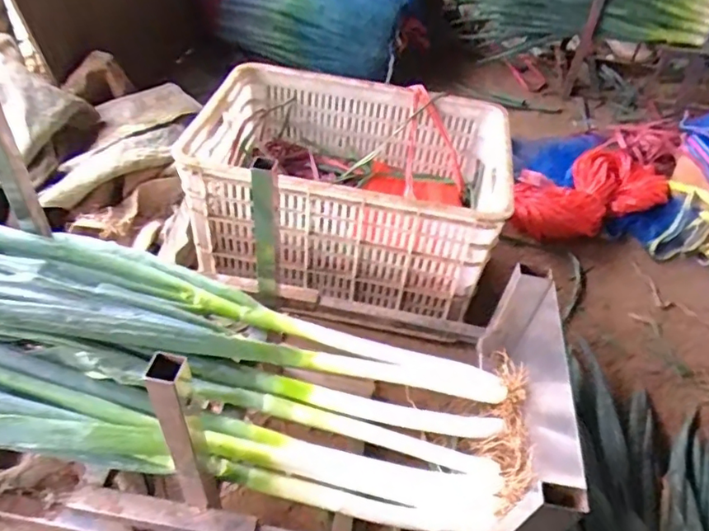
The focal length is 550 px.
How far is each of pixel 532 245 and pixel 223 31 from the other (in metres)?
0.972

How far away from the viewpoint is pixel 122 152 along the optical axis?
43.05 inches

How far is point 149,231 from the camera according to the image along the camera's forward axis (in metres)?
1.091

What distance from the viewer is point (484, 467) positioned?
62.6 cm

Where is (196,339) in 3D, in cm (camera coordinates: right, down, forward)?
(-18.7, 8.7, 64.6)

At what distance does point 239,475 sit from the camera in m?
0.580

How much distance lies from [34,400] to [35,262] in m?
0.194

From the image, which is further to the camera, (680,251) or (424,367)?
(680,251)

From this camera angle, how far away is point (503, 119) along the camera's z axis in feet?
3.158

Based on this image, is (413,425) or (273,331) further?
(273,331)

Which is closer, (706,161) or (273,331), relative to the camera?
(273,331)

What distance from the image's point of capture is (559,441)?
0.618 m

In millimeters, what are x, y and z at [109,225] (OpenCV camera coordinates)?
(-473, -77, 1052)

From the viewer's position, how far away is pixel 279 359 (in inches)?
26.43

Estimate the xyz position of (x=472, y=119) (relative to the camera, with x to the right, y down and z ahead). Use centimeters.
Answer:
(21.8, -26.8, 100.5)

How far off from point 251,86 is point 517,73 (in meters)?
0.983

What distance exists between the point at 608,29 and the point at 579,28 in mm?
86

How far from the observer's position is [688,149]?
1131mm

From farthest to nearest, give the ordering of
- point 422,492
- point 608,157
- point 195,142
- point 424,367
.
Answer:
1. point 608,157
2. point 195,142
3. point 424,367
4. point 422,492

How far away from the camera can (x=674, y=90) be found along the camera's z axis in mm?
1610

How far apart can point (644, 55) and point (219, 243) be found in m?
1.605

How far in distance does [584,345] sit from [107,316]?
2.653ft

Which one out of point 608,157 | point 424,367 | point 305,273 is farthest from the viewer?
point 608,157
